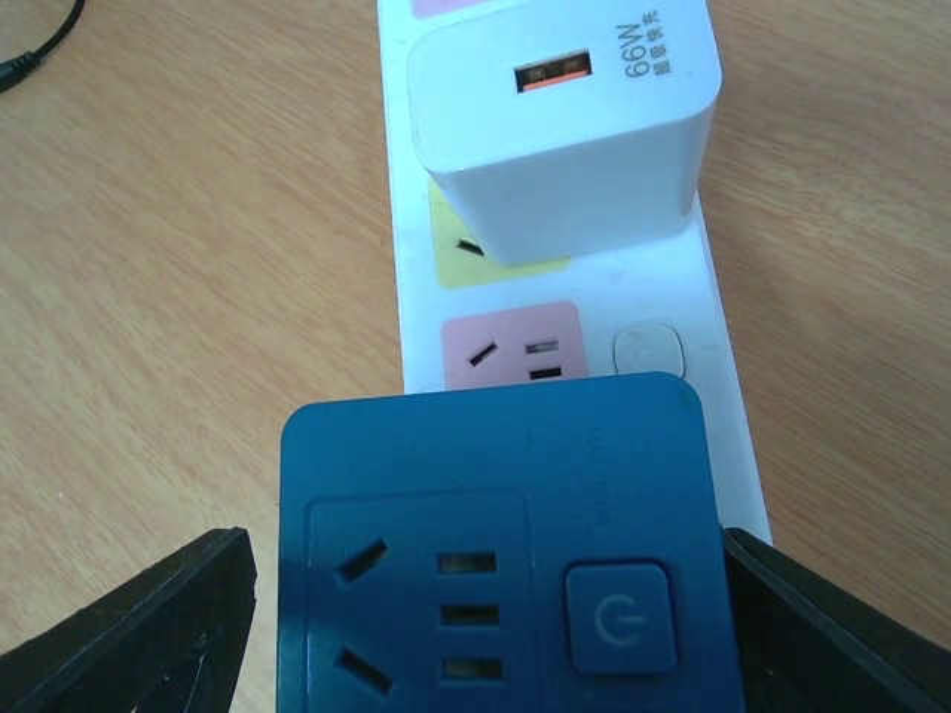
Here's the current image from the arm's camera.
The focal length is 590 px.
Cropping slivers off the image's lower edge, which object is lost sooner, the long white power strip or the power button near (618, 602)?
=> The power button.
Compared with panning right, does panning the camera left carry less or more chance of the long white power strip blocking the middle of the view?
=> Less.
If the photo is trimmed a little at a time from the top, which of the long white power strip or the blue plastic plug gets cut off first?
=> The long white power strip.
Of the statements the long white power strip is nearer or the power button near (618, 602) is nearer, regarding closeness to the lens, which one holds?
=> The power button is nearer.
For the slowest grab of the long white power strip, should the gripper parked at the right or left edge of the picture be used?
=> Left.
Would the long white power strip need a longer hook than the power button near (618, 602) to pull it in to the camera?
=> Yes.
